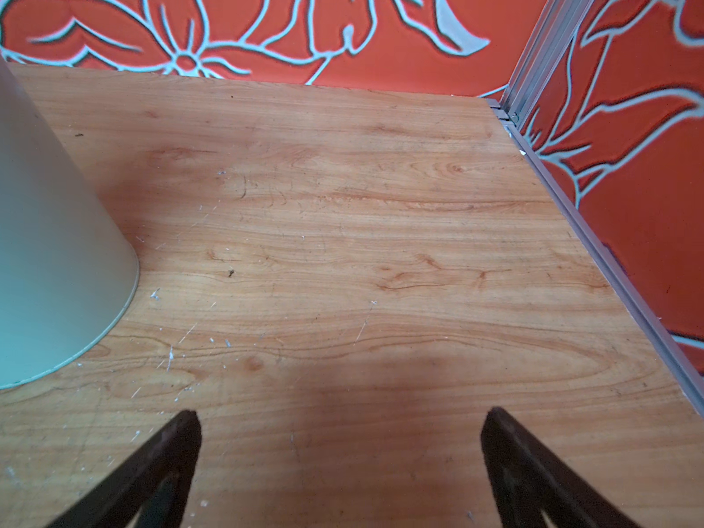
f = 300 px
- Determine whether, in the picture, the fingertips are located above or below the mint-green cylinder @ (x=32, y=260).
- In the picture, the fingertips are below the mint-green cylinder @ (x=32, y=260).
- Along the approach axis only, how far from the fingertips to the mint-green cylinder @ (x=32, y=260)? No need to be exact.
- Looks like 0.05 metres.
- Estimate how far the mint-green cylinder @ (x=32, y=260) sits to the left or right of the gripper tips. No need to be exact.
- Around 0.13 metres left.
